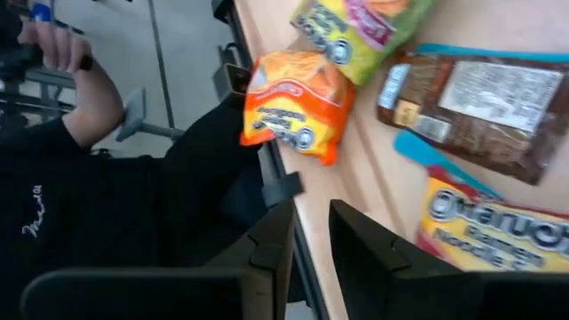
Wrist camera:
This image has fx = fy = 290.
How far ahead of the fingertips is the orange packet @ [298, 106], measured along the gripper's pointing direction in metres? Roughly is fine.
0.19

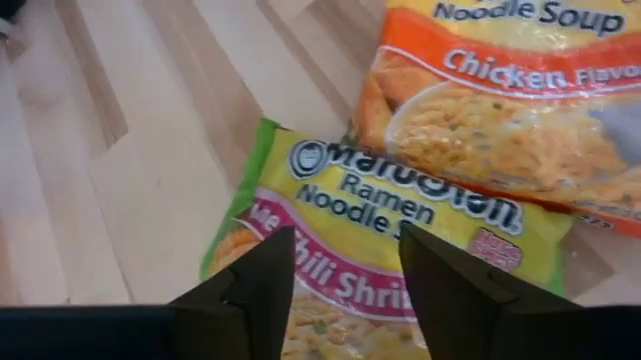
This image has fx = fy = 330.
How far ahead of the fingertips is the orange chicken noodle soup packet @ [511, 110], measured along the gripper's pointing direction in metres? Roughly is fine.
0.03

